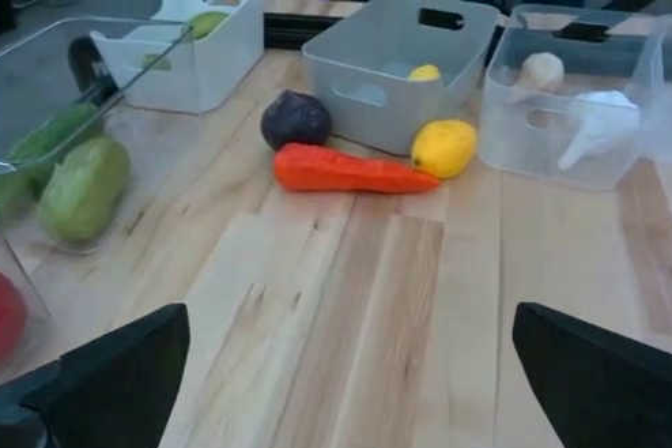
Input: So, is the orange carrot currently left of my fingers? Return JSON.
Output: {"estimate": true}
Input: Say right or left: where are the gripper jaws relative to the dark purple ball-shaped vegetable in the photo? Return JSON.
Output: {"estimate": "right"}
